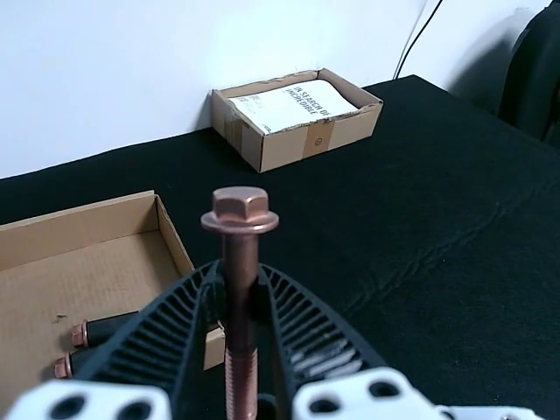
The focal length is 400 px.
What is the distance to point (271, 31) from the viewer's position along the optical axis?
47.0cm

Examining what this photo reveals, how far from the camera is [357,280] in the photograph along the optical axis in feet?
1.151

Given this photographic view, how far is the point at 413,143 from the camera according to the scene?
21.32 inches

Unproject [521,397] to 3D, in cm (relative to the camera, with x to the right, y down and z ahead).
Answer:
(18.3, 14.1, 28.9)

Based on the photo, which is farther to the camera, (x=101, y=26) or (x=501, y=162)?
(x=501, y=162)

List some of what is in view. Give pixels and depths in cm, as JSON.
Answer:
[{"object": "hard metal bolt", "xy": [240, 262], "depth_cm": 10.9}]

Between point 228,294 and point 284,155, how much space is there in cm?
33.9

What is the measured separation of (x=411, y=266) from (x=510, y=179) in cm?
23.2

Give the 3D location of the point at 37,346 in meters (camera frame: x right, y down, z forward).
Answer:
(-0.157, 0.096, 0.268)

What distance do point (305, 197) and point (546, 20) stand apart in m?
0.624

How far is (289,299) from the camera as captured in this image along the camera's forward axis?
101 mm

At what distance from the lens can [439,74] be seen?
2.445 ft

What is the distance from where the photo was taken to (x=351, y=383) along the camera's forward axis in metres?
0.074

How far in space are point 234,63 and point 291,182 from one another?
15.6 cm

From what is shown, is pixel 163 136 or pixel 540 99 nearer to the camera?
pixel 163 136

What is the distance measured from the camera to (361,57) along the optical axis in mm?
589

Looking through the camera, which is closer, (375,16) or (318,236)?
(318,236)

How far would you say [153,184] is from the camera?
1.340ft
